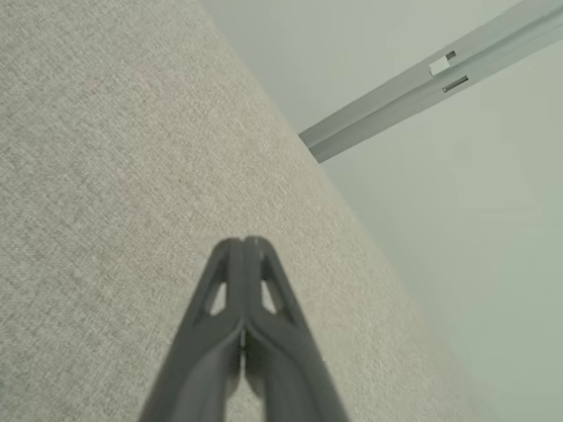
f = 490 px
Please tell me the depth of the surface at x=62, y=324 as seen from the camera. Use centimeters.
Maybe 15.0 cm.
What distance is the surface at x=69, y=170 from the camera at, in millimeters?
The camera is 177 mm from the surface at x=69, y=170.
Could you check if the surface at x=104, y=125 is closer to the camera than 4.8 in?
No.
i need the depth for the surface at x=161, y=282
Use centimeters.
19.4 cm, roughly.
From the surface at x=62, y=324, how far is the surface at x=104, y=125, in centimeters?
Close to 9.2 cm.
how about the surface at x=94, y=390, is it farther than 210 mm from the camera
No.
